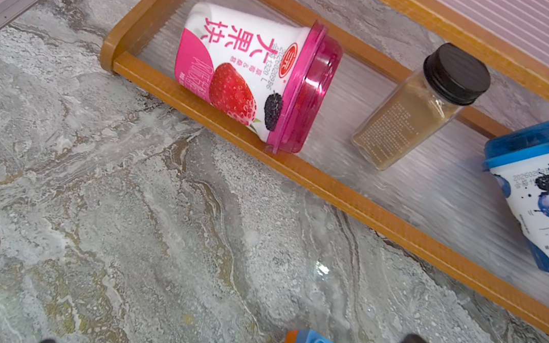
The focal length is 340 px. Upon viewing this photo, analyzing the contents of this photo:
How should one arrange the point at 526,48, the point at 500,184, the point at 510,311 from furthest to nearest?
the point at 500,184, the point at 510,311, the point at 526,48

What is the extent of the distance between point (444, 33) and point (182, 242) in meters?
0.212

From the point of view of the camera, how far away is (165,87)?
0.275 m

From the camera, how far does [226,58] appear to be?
0.805ft

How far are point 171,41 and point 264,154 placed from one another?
145mm

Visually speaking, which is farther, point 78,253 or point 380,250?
point 380,250

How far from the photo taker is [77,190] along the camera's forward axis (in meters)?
0.244

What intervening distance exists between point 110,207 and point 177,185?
0.054 m

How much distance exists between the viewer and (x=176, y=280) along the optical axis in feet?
0.809

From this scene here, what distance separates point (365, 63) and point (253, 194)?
0.198 metres

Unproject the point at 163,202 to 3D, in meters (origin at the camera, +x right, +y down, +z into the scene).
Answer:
(-0.089, 0.022, 0.265)

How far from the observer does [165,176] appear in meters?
0.274

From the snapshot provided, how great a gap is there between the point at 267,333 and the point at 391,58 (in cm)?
29.8

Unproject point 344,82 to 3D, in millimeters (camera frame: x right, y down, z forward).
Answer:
(71, -90, 375)

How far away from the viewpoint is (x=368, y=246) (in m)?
0.316

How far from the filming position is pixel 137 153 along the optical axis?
0.894 ft

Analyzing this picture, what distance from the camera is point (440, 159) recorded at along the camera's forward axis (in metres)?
0.383

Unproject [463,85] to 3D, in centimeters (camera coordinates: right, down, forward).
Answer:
(12.4, -5.4, 24.6)

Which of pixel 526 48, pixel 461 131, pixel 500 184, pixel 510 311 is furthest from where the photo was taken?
pixel 461 131

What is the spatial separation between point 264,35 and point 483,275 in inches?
10.25

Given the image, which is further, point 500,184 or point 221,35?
point 500,184

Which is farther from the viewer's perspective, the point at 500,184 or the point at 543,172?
the point at 500,184

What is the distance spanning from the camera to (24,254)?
0.217m
